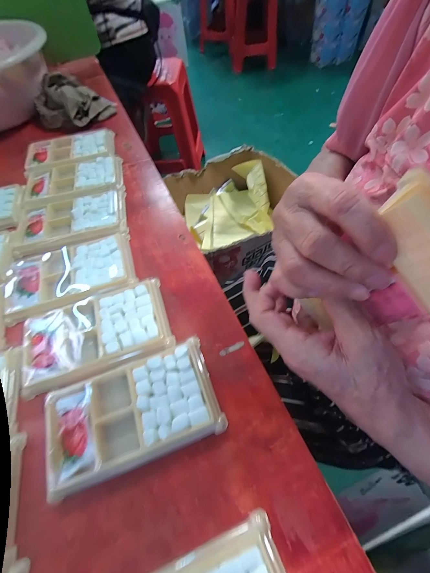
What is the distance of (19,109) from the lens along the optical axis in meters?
0.447

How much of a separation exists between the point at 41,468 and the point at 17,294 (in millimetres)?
169

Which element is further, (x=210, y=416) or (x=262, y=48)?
(x=262, y=48)

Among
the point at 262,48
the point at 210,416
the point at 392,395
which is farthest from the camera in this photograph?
the point at 262,48

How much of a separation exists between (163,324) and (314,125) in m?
1.950

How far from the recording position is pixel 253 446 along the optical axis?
0.195m

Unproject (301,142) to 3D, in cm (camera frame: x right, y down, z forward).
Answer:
(55.0, -92.0, 161.1)

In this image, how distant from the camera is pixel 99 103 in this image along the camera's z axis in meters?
0.449

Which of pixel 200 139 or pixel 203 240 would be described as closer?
pixel 203 240

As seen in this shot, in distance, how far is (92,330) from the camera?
24.0cm

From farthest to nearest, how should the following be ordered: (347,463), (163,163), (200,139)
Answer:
1. (200,139)
2. (163,163)
3. (347,463)

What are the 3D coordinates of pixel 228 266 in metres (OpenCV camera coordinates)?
(0.048, -0.070, 0.878)

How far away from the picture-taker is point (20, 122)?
1.534 feet

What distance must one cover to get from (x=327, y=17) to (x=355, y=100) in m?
2.608

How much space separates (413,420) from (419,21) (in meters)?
0.287

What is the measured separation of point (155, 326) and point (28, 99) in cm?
49.4

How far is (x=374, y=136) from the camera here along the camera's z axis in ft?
0.740

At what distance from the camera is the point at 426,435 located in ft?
0.505

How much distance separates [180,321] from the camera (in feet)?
0.827

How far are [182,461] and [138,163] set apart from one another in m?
0.390

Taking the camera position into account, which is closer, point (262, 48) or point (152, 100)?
point (152, 100)

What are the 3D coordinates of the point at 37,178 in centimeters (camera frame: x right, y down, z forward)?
(-26.0, -15.9, 37.0)

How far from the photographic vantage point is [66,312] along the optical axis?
9.86 inches
